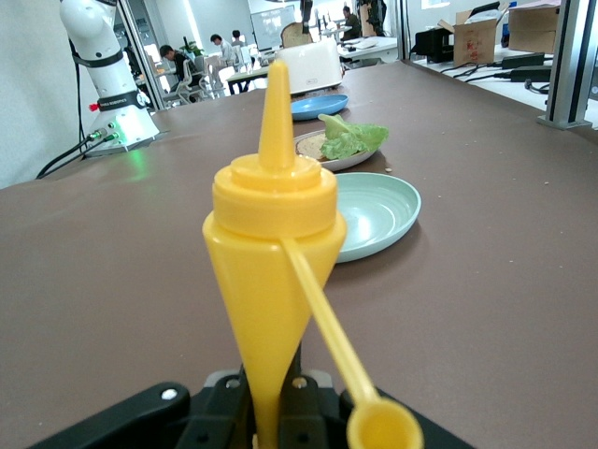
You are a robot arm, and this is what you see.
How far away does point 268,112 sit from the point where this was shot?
9.9 centimetres.
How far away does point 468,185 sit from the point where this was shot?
46.3 centimetres.
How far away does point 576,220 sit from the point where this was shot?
35.5 centimetres.
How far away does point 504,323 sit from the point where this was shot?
26.3 centimetres.
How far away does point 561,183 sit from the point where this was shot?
42.3 centimetres.
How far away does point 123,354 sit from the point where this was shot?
31.3 centimetres.
